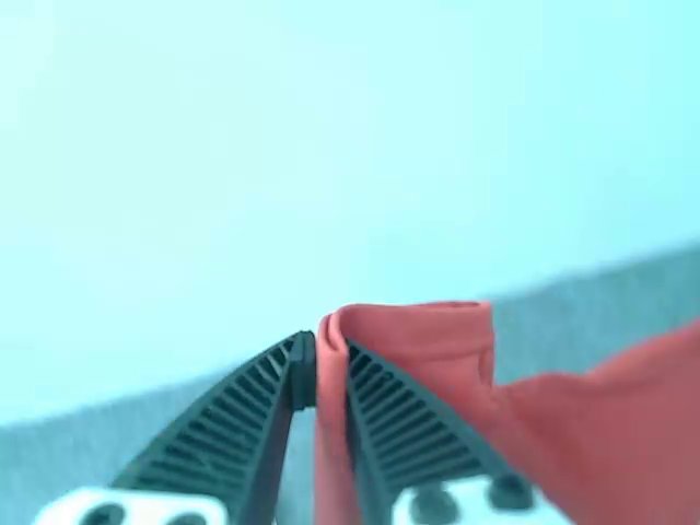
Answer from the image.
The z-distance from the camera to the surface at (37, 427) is 57.4 centimeters.
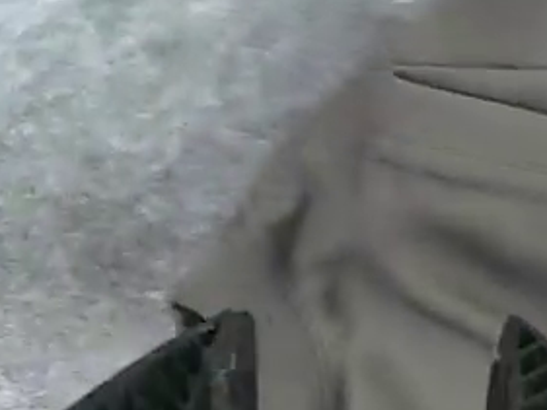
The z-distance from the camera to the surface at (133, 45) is 19.6 centimeters.
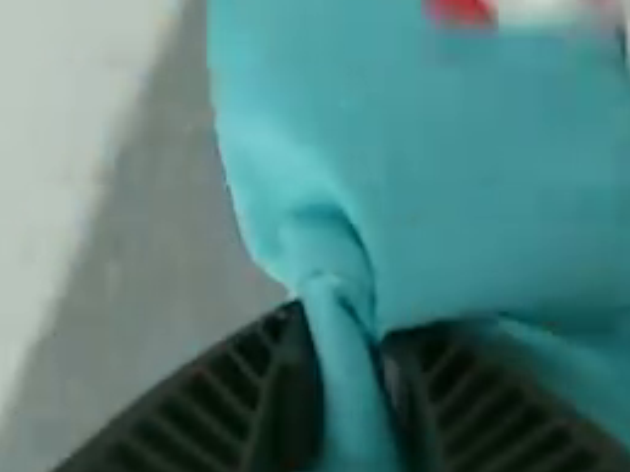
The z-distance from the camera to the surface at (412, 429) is 11.9 centimeters.
